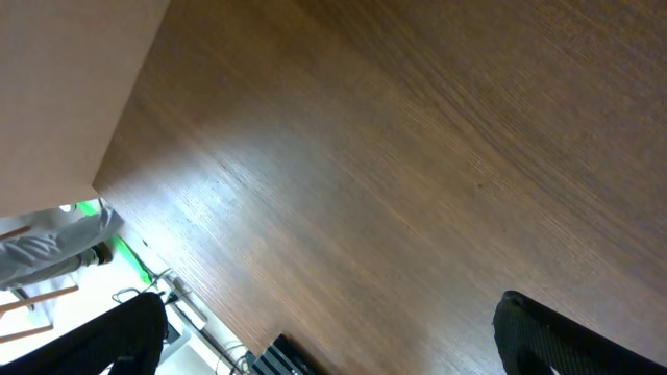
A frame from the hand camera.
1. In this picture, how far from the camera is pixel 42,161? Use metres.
Looks like 0.417 metres.
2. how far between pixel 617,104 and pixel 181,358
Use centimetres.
193.5 centimetres
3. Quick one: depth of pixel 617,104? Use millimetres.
The depth is 268 millimetres.
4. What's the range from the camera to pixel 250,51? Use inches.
14.7 inches from the camera.
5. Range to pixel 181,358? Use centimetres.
About 166.3 centimetres.
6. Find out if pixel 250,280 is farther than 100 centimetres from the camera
no
